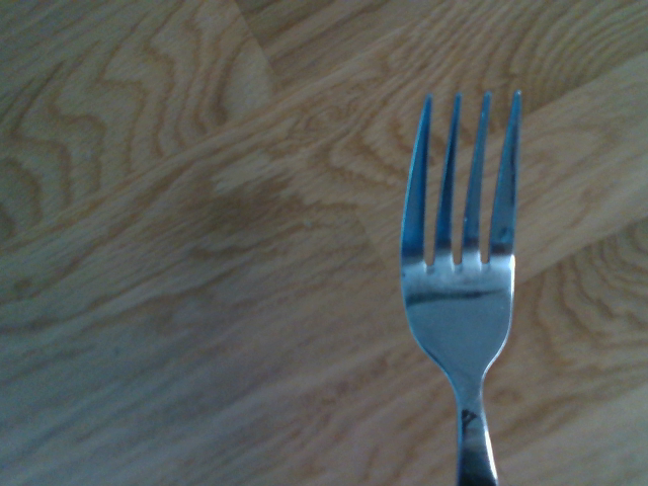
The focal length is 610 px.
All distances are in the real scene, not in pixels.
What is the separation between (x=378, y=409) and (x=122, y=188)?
0.385 ft

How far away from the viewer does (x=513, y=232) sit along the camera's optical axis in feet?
0.688

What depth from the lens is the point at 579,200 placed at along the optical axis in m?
0.210

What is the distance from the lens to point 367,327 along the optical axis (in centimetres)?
21.0

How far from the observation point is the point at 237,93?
0.719ft

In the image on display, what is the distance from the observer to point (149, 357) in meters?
0.212

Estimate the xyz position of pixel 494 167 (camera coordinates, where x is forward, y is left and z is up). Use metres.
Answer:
(0.212, -0.058, 0.024)

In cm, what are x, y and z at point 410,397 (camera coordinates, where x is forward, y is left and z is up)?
(20.7, -2.9, -5.4)

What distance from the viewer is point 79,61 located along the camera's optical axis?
0.225 meters

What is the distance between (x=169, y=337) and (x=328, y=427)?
62 mm

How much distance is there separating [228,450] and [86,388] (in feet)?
0.175

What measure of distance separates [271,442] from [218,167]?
9.6 cm

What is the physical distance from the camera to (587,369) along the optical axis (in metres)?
0.206

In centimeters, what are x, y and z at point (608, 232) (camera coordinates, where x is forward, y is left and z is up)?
(20.9, -9.5, 0.2)

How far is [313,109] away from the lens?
0.712 ft

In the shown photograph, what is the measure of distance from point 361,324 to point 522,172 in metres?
0.076

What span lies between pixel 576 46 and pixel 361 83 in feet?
0.249

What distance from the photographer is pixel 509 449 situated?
0.671ft
